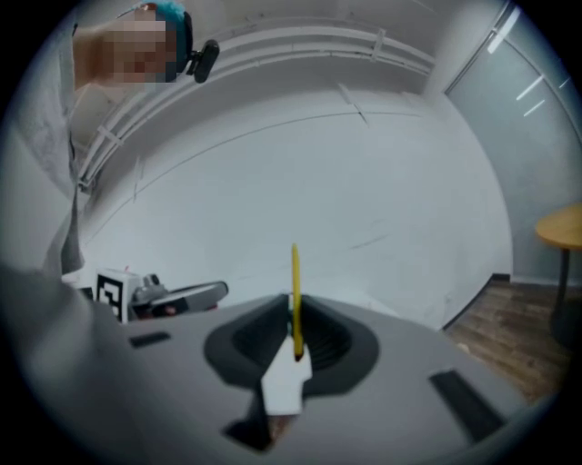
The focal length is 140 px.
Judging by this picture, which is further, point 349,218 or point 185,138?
point 185,138

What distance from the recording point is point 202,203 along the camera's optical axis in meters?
0.915

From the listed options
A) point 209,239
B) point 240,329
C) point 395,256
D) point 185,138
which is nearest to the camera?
point 240,329

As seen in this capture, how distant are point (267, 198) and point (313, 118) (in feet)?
2.582

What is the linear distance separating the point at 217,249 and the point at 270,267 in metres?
0.394

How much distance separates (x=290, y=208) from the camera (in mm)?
873

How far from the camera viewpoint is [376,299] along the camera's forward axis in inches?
29.96

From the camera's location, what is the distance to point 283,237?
2.812 feet

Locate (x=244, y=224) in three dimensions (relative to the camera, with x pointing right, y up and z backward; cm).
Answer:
(-32.3, 3.3, -88.0)

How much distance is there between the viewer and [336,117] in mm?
930

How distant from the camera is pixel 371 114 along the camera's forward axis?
91.5cm

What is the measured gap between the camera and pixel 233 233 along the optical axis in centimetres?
87.8

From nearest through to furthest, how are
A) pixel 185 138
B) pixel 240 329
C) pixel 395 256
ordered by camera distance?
pixel 240 329, pixel 395 256, pixel 185 138

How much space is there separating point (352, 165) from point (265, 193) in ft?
2.097

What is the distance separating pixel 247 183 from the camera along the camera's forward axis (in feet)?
2.980

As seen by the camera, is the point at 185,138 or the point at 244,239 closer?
the point at 244,239

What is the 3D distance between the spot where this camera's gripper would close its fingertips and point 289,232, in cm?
75.2

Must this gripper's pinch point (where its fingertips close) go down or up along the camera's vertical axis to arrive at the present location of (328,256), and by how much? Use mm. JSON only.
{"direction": "down", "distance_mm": 114}

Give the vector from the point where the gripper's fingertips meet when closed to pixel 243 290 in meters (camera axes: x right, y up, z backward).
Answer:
(-0.321, -0.350, -0.729)

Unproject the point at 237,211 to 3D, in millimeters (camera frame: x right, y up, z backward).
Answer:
(-375, 127, -892)

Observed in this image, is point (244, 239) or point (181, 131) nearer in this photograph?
point (244, 239)

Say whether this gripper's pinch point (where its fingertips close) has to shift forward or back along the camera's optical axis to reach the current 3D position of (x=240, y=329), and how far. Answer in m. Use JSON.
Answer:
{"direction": "back", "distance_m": 0.047}

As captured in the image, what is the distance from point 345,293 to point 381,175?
85.5 centimetres

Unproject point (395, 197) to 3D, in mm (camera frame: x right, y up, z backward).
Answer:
(723, 227, -822)

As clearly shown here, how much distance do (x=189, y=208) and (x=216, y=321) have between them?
1170 millimetres

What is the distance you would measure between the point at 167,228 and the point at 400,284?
1.837m

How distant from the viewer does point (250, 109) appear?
3.306 ft
